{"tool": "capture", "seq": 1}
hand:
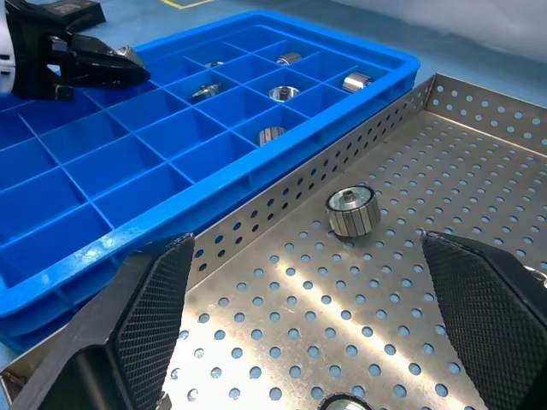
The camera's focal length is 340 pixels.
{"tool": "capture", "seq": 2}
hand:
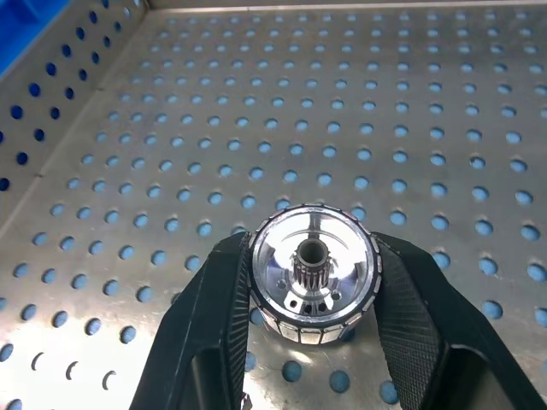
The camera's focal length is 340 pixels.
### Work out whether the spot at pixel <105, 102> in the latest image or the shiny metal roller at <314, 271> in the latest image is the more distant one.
The spot at pixel <105, 102> in the latest image is more distant.

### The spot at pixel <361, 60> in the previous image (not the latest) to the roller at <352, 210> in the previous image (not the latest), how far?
Close to 20.5 centimetres.

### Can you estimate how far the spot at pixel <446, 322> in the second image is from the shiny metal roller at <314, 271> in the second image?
That's roughly 3.3 centimetres.

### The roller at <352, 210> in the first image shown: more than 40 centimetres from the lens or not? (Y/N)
N.

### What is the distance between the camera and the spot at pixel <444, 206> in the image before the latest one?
Roughly 27.8 centimetres from the viewpoint.

